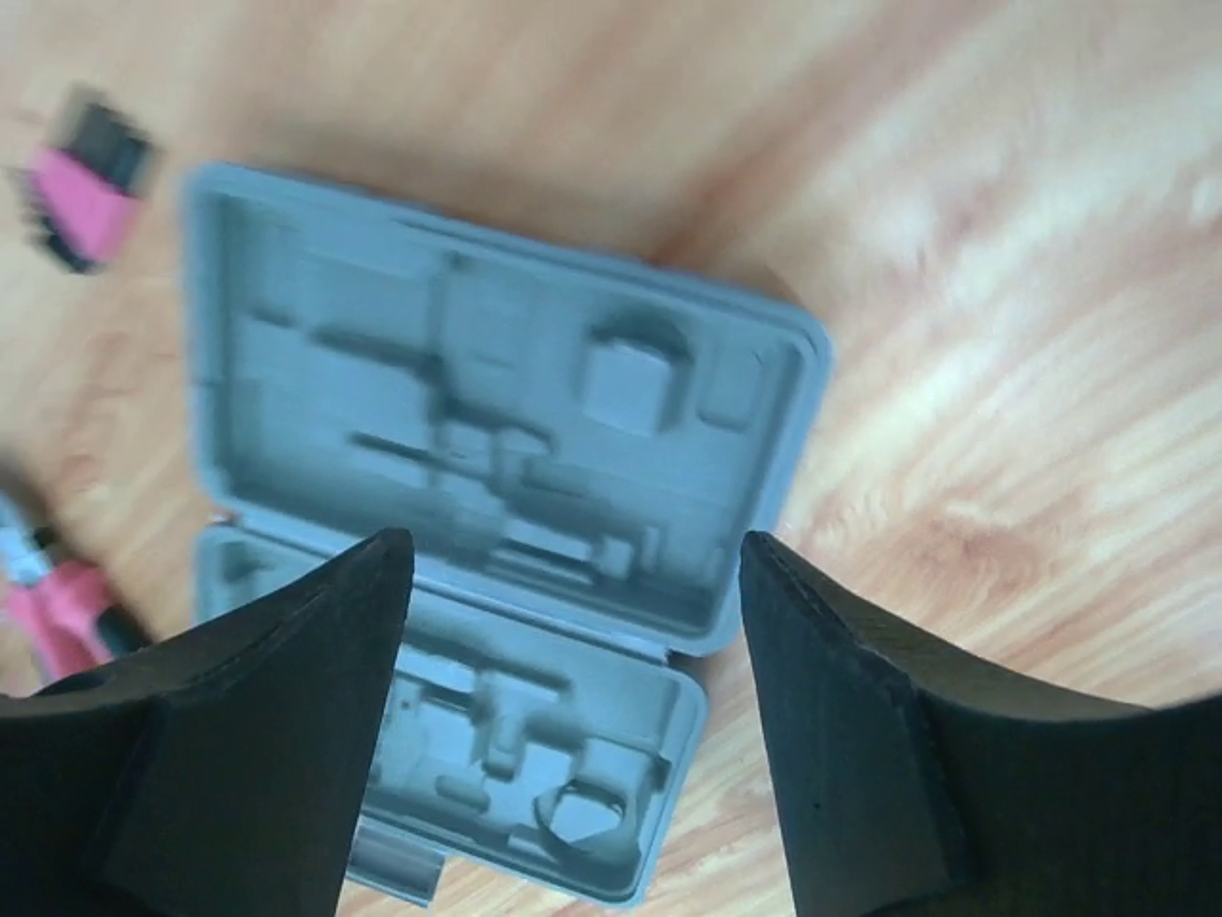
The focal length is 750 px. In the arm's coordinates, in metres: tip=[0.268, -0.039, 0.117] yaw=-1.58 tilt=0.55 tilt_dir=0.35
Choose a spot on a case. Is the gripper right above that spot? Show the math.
Case: at (579, 421)
Spot straight below the gripper: (643, 421)
Error right in the image ≈ -0.023 m
Error up in the image ≈ -0.004 m
Image right, in the arm's axes = (cos(yaw), sin(yaw)) = (cos(-1.58), sin(-1.58)) = (-0.009, -1.000)
Image up, in the arm's axes = (-sin(yaw), cos(yaw)) = (1.000, -0.009)
Move = error right × image right + error up × image up = -0.023 × (-0.009, -1.000) + (-0.004) × (1.000, -0.009) = (-0.004, 0.023) m
Target = tip + move = (0.268, -0.039) + (-0.004, 0.023) = (0.264, -0.016) m
Length of the move = √((-0.004)² + 0.023²) = 0.023 m
Lined up (within 0.02 m)? 0.023 ≥ 0.02, so no
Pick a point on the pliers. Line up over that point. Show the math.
Pliers: at (62, 602)
Spot straight below the gripper: (643, 421)
Error right in the image ≈ -0.250 m
Error up in the image ≈ -0.099 m
Image right, in the arm's axes = (cos(yaw), sin(yaw)) = (cos(-1.58), sin(-1.58)) = (-0.009, -1.000)
Image up, in the arm's axes = (-sin(yaw), cos(yaw)) = (1.000, -0.009)
Move = error right × image right + error up × image up = -0.250 × (-0.009, -1.000) + (-0.099) × (1.000, -0.009) = (-0.097, 0.251) m
Target = tip + move = (0.268, -0.039) + (-0.097, 0.251) = (0.171, 0.212) m
Length of the move = √((-0.097)² + 0.251²) = 0.269 m
Lined up already (within 0.02 m)? 0.269 ≥ 0.02, so no
